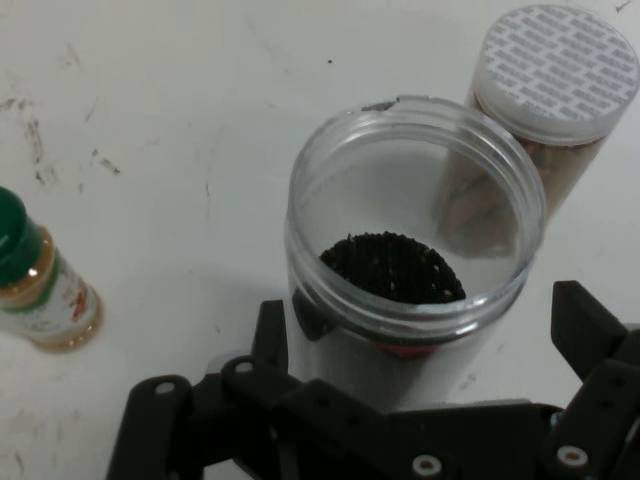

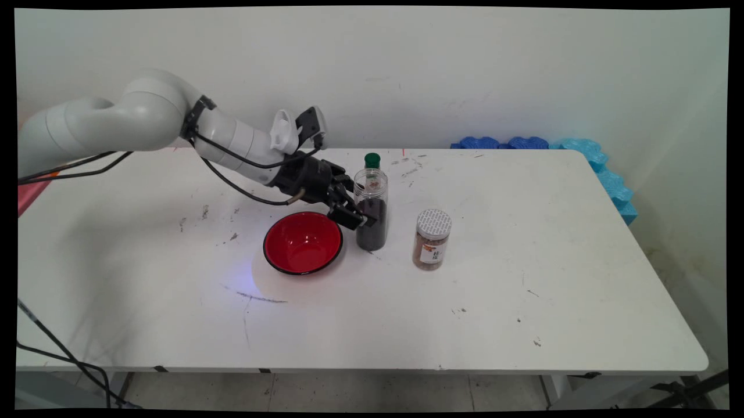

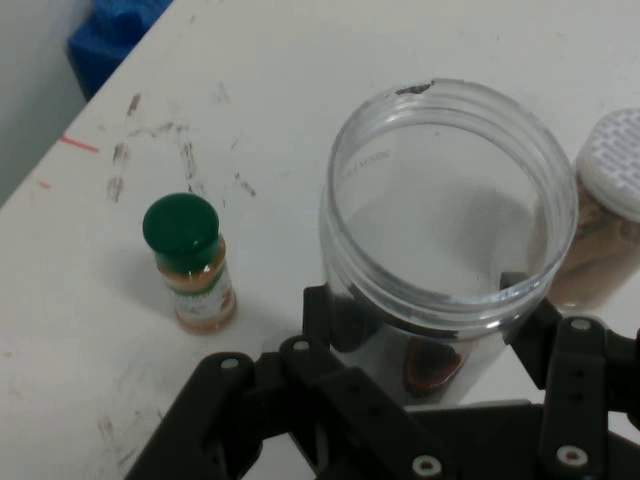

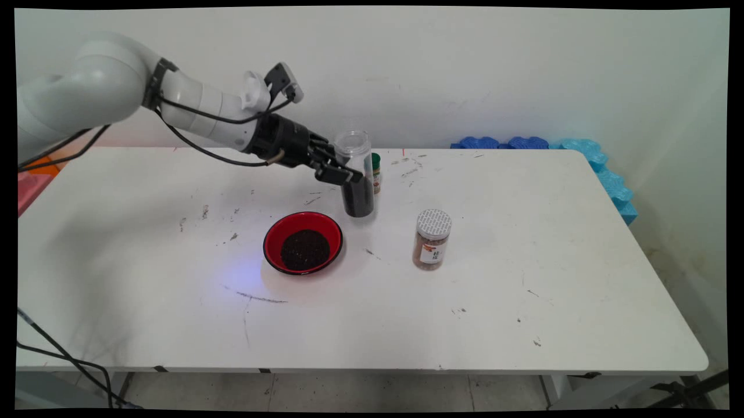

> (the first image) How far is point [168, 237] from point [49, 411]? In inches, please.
4.2
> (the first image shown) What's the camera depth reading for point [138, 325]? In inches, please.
12.4
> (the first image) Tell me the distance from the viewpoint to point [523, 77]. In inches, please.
9.5
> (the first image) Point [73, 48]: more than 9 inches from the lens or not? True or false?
true
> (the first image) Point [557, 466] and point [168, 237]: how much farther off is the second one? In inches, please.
9.7
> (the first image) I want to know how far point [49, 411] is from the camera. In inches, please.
11.5
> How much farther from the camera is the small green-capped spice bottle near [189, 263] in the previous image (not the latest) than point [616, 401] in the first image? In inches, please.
7.6
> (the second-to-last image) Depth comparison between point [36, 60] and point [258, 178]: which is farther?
point [36, 60]
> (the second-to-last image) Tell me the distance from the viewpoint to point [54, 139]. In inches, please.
26.7
